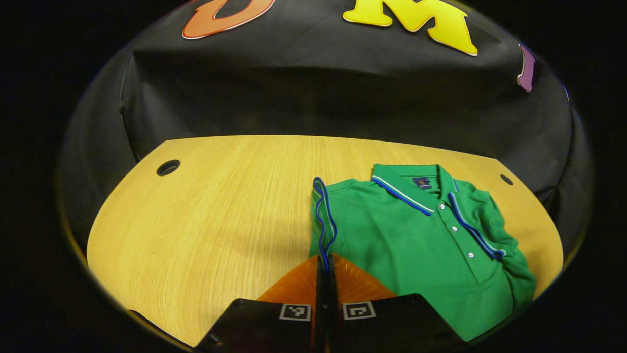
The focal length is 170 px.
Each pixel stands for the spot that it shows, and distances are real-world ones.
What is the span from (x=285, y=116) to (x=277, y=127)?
0.110ft

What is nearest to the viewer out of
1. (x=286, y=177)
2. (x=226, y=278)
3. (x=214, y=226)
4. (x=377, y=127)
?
(x=226, y=278)

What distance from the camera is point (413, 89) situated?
0.255 m

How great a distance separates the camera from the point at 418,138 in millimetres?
343

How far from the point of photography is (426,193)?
0.187 metres

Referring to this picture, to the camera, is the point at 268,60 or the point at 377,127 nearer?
the point at 268,60

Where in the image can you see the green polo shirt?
[415,239]

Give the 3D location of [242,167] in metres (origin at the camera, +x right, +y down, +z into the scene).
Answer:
(-0.104, -0.015, 0.221)

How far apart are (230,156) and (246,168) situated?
0.159ft

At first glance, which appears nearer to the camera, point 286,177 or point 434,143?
point 286,177

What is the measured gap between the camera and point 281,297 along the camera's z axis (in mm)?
69

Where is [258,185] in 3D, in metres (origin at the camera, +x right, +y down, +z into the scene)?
(-0.069, 0.013, 0.197)

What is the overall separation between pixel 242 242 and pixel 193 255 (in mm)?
61

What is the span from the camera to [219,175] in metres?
0.205

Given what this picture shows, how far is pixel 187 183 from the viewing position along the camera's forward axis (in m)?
0.188

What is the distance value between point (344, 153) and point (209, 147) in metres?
0.252

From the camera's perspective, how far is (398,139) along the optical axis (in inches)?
13.86

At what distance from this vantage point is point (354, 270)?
4.02 inches
